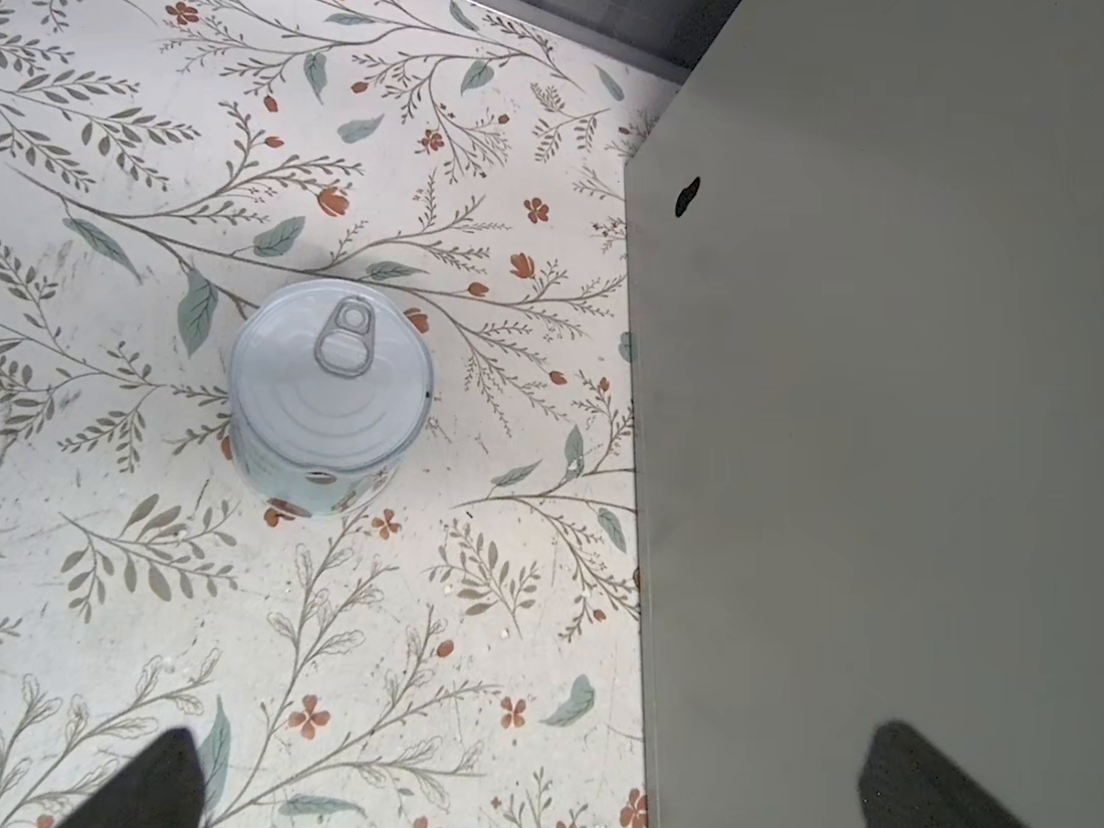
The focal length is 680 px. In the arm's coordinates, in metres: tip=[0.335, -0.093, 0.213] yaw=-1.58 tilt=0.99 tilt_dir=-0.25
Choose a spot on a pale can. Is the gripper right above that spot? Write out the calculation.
Pale can: pixel (329, 390)
Going straight down, the gripper lands at: (344, 763)
Gap right in the picture ≈ -0.027 m
Gap up in the picture ≈ 0.115 m
Picture right, in the arm's axes = (cos(yaw), sin(yaw)) = (cos(-1.58), sin(-1.58)) = (-0.009, -1.000)
Picture up, in the arm's axes = (-sin(yaw), cos(yaw)) = (1.000, -0.009)
Move = gap right × picture right + gap up × picture up = -0.027 × (-0.009, -1.000) + 0.115 × (1.000, -0.009) = (0.115, 0.026) m
New position = tip + move = (0.335, -0.093) + (0.115, 0.026) = (0.450, -0.067) m
Length of the move = √(0.115² + 0.026²) = 0.118 m
Lined up (within 0.02 m)? 0.118 ≥ 0.02, so no
